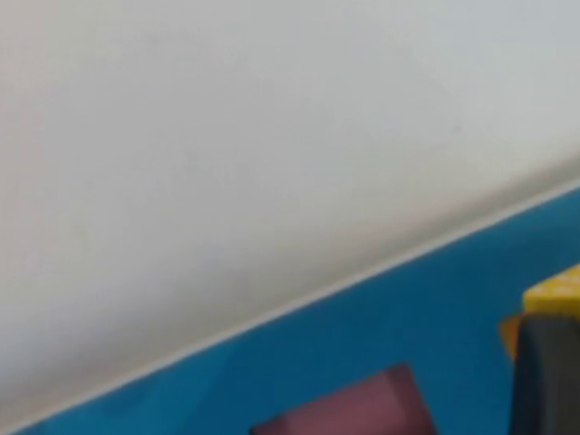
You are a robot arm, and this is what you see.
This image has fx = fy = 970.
What distance is the board seen at x=454, y=351 from the camera at? -> 14.4 cm.
Please verify whether the lens is less than 20 cm from pixel x=194, y=120. -> Yes.
How far is pixel x=315, y=181 from me, looking through this camera? -> 14.9 cm.
Give me the range from the camera to pixel x=171, y=371. -> 14.5 cm.
How far into the scene is pixel x=79, y=232, counting from the camera? -> 15.1 cm.
Estimate the true distance between pixel x=171, y=371 and pixel x=315, y=131. -> 4.2 cm.
camera to pixel x=307, y=2 distance pls -> 14.5 cm.
